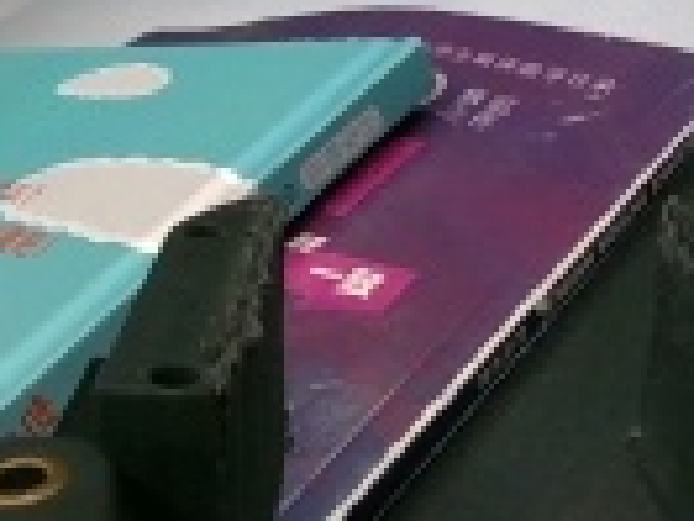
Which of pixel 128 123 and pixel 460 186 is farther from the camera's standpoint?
pixel 128 123

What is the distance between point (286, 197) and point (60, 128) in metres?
0.076

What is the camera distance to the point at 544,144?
0.194 m

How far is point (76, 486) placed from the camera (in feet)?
0.232

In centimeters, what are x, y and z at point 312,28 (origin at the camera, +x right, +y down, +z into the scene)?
(-0.8, -5.2, 25.7)

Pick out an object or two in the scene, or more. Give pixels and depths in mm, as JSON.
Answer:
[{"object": "purple book", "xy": [502, 186], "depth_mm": 188}]

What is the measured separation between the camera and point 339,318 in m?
0.173

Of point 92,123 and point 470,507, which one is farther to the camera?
point 92,123

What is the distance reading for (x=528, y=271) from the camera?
0.171 metres

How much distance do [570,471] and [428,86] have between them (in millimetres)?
83

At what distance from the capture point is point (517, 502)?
148 mm

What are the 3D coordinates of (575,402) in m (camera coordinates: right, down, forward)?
(0.032, 0.020, 0.158)

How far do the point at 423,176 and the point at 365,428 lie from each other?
0.183 feet

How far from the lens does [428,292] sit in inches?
6.81

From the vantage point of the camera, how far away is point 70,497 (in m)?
0.070

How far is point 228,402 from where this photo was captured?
0.075 meters

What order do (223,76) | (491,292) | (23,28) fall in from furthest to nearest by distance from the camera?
1. (23,28)
2. (223,76)
3. (491,292)

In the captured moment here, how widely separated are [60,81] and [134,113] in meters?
0.049
